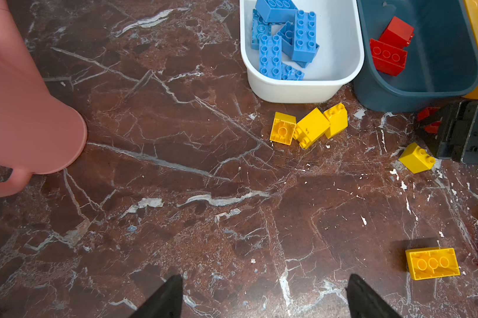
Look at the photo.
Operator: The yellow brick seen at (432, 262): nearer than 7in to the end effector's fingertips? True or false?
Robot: False
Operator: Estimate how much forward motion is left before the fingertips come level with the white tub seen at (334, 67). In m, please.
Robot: Something like 0.292m.
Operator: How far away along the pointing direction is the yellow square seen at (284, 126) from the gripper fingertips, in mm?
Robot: The yellow square seen at (284, 126): 214mm.
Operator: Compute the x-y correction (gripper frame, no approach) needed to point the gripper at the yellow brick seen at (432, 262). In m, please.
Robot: It's 0.224m to the right and 0.127m down in the gripper's frame.
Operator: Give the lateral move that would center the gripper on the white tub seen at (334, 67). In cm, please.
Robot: Just about 11.4cm to the right.
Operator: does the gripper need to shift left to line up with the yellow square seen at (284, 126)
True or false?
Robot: False
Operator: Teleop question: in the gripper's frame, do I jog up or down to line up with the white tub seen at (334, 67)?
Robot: In the gripper's frame, pointing straight at the white tub seen at (334, 67) requires the gripper to move up.
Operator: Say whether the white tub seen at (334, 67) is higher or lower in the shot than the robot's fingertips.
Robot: The white tub seen at (334, 67) is higher in the shot.
